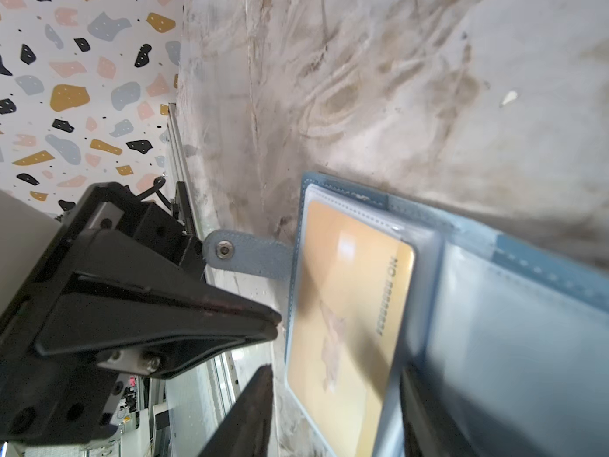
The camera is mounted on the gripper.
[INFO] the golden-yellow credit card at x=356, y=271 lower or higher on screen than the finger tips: higher
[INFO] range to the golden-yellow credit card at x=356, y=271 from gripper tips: 3 cm
